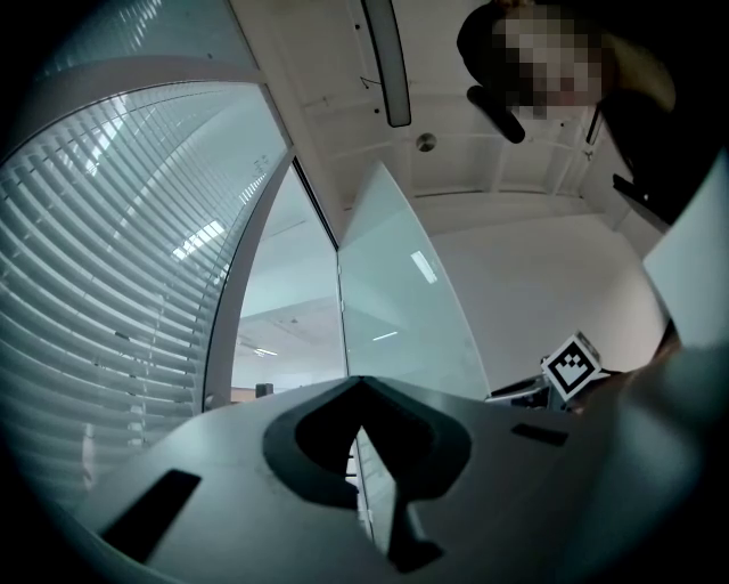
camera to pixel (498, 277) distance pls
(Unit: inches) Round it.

56in

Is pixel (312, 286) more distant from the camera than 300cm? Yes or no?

no

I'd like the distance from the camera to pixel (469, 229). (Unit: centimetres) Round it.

172cm

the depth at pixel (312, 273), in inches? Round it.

86in

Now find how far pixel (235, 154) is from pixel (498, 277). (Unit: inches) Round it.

79in

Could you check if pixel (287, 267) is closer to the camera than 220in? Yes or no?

yes

